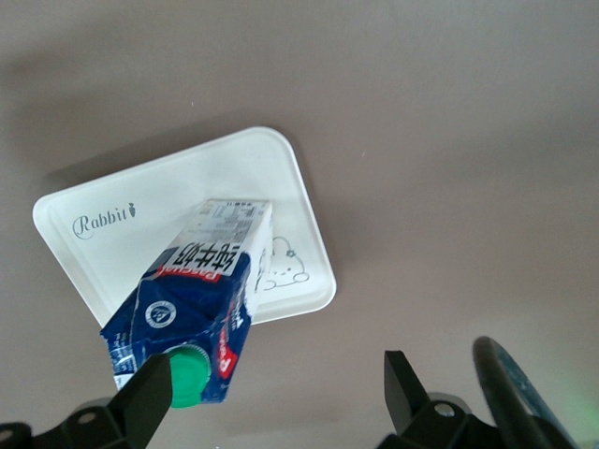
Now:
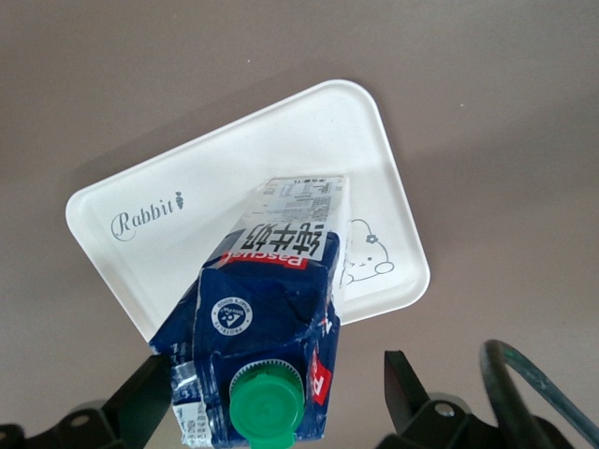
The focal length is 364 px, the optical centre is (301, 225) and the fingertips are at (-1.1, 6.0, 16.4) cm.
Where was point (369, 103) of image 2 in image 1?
[287, 148]
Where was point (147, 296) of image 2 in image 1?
[102, 286]
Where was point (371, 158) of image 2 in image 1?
[290, 190]
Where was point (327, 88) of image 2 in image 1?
[254, 132]
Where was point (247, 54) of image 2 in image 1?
[191, 99]
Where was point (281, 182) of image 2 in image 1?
[216, 204]
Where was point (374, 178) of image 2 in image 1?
[293, 205]
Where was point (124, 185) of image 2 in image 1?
[84, 194]
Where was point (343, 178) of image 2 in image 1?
[267, 203]
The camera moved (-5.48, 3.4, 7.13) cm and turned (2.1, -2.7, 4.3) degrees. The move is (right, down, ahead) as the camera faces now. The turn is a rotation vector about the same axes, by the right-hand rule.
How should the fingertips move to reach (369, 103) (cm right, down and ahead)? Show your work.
In image 1: (287, 148)
Lens distortion: small
With the camera's turn undone = (287, 148) rotated by (-2.1, 2.7, -4.3) degrees = (299, 163)
Disparity in x = 299 − 369 = -70 px
Pixels from centre = 299 − 301 = -2 px
Depth = (focal length × move right − pixels from centre × move ahead) ÷ disparity = (364 × (-5.48) − (-2) × 7.13) ÷ (-70) = (-1994.72 − (-14.26)) ÷ (-70) = -1980.46 ÷ (-70) = 28.3 cm
Right of the camera = (x − centre x) × depth ÷ focal length = (369 − 301) × 28.3 ÷ 364 = 5.3 cm
Down from the camera = (y − centre y) × depth ÷ focal length = (103 − 225) × 28.3 ÷ 364 = -9.5 cm
Offset = (right, down, depth) − fingertips = (5.3, -9.5, 28.3) − (-1.1, 6.0, 16.4) = (6.4, -15.5, 11.9) cm
If I closed now, would that point be between the fingertips? no
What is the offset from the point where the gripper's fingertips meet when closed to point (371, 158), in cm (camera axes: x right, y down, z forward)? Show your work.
In image 1: (290, 190)
Lens distortion: small
With the camera's turn undone = (290, 190) rotated by (-2.1, 2.7, -4.3) degrees = (305, 204)
Disparity in x = 305 − 371 = -66 px
Pixels from centre = 305 − 301 = 4 px
Depth = (focal length × move right − pixels from centre × move ahead) ÷ disparity = (364 × (-5.48) − 4 × 7.13) ÷ (-66) = (-1994.72 − 28.52) ÷ (-66) = -2023.24 ÷ (-66) = 30.7 cm
Right of the camera = (x − centre x) × depth ÷ focal length = (371 − 301) × 30.7 ÷ 364 = 5.9 cm
Down from the camera = (y − centre y) × depth ÷ focal length = (158 − 225) × 30.7 ÷ 364 = -5.7 cm
Offset = (right, down, depth) − fingertips = (5.9, -5.7, 30.7) − (-1.1, 6.0, 16.4) = (7.0, -11.7, 14.3) cm
If I closed now, would that point be between the fingertips? no
